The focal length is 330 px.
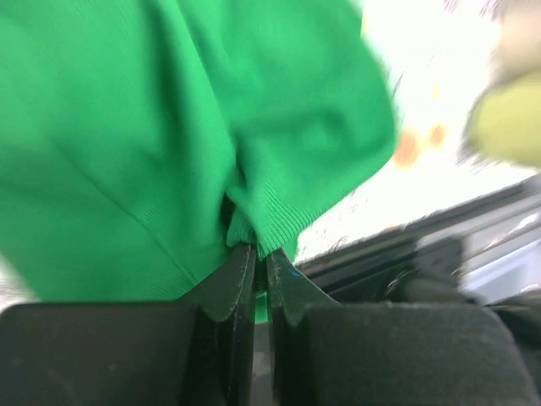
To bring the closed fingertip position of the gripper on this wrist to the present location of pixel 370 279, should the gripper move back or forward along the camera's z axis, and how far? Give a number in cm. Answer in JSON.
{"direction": "forward", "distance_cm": 12.6}

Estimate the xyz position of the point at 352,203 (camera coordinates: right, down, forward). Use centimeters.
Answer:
(6.6, -0.2, 24.8)

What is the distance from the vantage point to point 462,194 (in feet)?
1.04

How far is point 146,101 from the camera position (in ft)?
0.42

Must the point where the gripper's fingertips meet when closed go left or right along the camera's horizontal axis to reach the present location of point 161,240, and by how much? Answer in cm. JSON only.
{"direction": "left", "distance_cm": 4.5}

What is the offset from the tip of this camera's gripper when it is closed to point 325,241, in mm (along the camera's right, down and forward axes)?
(47, 8, 94)

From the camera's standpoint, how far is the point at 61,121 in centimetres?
12.0

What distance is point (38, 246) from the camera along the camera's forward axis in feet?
0.45

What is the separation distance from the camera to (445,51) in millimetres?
260

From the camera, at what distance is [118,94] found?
123 mm

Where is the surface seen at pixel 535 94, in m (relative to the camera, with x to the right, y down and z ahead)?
(0.213, -0.088, 0.257)

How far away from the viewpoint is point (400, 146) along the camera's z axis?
25.9 centimetres

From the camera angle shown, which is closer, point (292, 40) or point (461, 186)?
point (292, 40)

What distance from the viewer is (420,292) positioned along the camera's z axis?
10.27 inches

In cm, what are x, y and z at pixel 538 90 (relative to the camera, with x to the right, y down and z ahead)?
(21.5, -9.0, 25.7)

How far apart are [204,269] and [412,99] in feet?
0.68

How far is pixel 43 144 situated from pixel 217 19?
3.27 inches

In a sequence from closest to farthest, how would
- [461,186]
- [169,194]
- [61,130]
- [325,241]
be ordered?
[61,130] < [169,194] < [325,241] < [461,186]

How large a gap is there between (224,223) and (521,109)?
0.874 feet

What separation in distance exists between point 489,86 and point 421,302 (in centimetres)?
20.6

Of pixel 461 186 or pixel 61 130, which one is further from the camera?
pixel 461 186

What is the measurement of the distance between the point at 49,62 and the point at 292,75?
3.86 inches

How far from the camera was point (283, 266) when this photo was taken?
107 mm

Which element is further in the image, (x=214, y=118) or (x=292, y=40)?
(x=292, y=40)

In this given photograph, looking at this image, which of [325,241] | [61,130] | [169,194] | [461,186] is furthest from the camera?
[461,186]

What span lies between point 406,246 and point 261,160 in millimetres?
197

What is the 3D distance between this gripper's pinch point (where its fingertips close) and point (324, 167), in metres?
0.05
